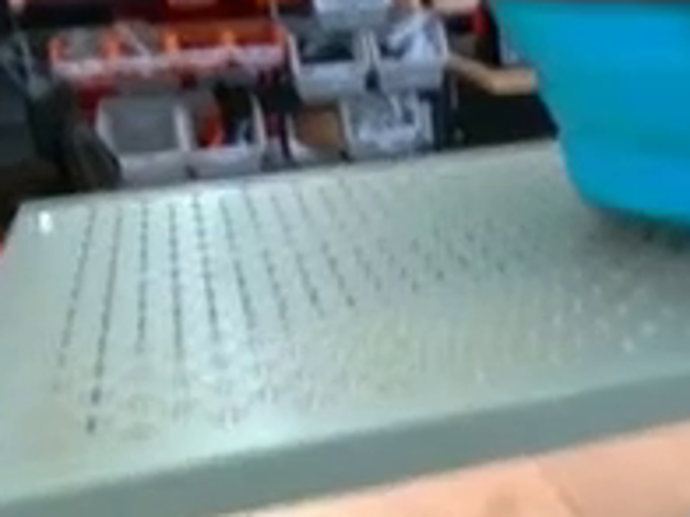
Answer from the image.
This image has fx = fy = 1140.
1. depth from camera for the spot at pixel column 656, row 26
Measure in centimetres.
about 24.4 centimetres
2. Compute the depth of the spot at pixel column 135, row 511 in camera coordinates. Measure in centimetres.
about 20.8 centimetres
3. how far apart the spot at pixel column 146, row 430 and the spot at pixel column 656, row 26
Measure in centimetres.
about 13.3 centimetres
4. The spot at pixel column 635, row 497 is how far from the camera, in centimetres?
about 47.3 centimetres
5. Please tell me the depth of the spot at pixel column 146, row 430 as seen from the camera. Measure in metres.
about 0.225 metres
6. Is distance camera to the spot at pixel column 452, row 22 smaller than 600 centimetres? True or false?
true
